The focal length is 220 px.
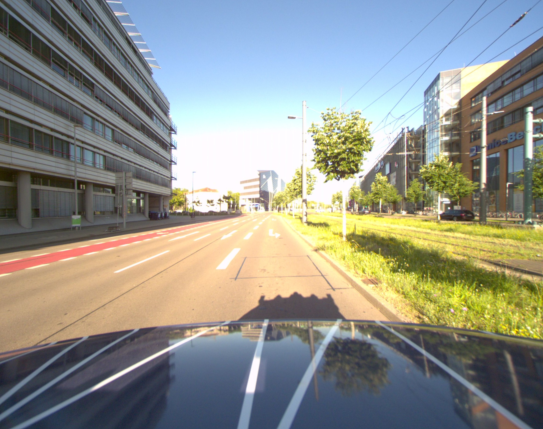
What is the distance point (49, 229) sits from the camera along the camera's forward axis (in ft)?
52.3

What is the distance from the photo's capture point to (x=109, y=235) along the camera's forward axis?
16392 mm

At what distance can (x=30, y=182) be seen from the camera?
47.7 feet

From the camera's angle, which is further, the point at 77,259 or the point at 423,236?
the point at 423,236

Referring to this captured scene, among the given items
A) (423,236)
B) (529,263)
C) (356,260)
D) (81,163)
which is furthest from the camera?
(81,163)

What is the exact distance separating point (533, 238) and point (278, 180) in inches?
2622

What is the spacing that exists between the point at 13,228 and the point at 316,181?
22.0 m

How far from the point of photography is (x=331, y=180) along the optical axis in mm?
8863

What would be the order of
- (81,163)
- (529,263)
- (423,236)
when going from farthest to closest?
(81,163) > (423,236) > (529,263)

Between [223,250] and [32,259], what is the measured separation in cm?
739

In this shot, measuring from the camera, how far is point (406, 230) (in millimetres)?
16769

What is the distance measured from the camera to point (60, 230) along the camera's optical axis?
16.8 m

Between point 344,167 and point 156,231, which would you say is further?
point 156,231

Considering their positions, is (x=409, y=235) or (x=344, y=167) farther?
(x=409, y=235)

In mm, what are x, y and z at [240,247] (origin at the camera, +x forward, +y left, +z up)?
(9631, 1408, -1466)

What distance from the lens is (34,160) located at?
14.4 m

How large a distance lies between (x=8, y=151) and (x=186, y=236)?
11759mm

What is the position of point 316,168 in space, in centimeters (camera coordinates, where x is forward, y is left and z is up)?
(942, -193, 202)

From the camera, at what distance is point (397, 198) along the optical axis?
51314mm

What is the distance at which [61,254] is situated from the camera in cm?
926

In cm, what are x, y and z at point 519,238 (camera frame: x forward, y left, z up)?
(1130, -1259, -120)

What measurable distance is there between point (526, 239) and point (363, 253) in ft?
34.2

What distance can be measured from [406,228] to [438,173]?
21.7 feet
